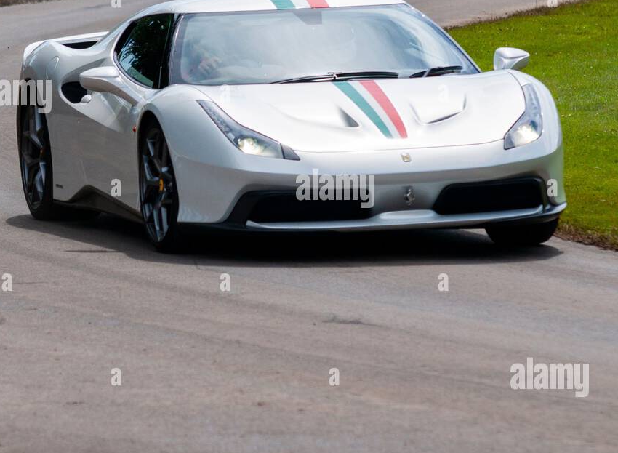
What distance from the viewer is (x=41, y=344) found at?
24.7ft

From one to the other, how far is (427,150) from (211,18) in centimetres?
187

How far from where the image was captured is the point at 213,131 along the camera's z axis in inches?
362

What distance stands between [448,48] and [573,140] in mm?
3232

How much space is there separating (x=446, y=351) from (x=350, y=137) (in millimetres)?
2206

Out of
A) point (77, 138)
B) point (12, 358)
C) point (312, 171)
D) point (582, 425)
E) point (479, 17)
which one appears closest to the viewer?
point (582, 425)

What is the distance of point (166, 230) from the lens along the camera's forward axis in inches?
377

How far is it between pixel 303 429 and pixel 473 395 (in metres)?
0.75

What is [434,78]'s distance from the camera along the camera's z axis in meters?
9.93

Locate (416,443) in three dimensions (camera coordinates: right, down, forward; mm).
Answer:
(359, 725, 5876)

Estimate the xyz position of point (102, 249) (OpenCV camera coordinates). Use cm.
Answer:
(-118, 13, 1004)

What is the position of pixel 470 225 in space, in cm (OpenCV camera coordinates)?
(85, 0, 926)

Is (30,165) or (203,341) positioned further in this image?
(30,165)

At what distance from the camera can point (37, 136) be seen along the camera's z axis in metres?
11.5

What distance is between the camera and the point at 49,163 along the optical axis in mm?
11346

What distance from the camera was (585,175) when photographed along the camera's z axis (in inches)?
473

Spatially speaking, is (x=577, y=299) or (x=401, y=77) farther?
(x=401, y=77)

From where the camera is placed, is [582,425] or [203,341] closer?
[582,425]

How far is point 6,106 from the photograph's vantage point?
17450mm

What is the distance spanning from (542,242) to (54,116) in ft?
10.8

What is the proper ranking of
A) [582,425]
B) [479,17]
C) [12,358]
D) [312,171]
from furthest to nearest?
1. [479,17]
2. [312,171]
3. [12,358]
4. [582,425]

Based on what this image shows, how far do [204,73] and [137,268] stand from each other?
1.34 m

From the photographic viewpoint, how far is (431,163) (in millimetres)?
9116
